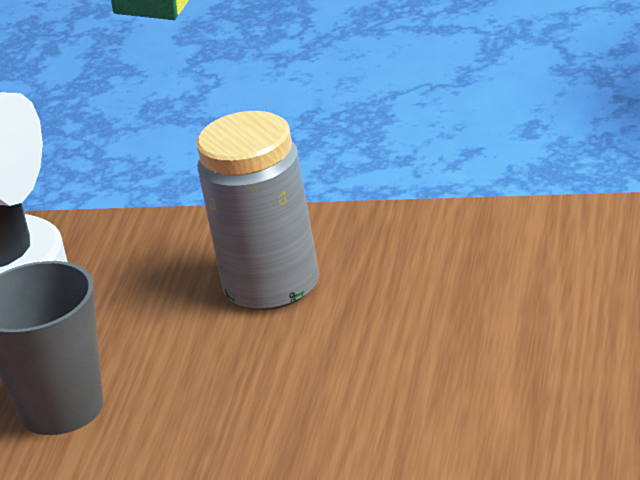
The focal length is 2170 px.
Quick one: depth of pixel (519, 147)?
(1) 14.16 meters
(2) 4.90 meters
(3) 2.88 meters
(4) 8.33 meters
=> (3)
The jar at (257, 210) is how far from the camera?
(1) 2.76 meters
(2) 1.45 meters
=> (2)
For this image, determine the depth of the cup at (53, 352).
(1) 1.37 meters
(2) 0.69 meters
=> (1)
